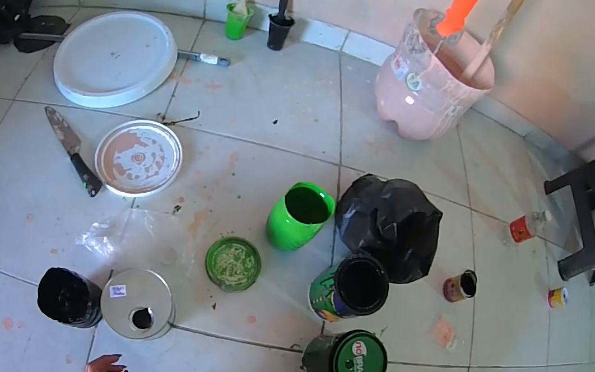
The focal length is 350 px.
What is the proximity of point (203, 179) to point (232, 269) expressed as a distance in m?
0.19

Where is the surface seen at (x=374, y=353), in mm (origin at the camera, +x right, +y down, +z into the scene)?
(129, 249, 478)

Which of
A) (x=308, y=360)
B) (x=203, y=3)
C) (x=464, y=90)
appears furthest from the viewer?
(x=203, y=3)

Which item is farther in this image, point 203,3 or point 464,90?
point 203,3

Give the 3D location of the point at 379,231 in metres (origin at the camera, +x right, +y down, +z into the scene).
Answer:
(0.140, 0.073, 0.569)

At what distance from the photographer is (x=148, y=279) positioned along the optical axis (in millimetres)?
426

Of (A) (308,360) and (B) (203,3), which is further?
(B) (203,3)

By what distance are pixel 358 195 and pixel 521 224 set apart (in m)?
0.52

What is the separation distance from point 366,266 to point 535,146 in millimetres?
1053

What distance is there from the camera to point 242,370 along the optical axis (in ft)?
1.72

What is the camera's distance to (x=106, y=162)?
60.7 centimetres

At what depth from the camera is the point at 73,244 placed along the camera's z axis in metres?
0.52

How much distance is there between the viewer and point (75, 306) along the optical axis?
47.1 centimetres

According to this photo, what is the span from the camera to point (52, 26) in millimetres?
739

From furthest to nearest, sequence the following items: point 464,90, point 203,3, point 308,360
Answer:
point 203,3
point 464,90
point 308,360

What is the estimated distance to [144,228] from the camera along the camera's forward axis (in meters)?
0.55

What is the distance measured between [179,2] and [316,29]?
15.15 inches

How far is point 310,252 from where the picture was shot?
0.66 metres

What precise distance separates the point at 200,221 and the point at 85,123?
33.8cm

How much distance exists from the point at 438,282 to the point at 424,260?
0.20 metres

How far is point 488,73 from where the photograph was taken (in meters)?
0.73

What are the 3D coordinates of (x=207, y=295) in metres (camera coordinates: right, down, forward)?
(-0.153, 0.191, 0.565)
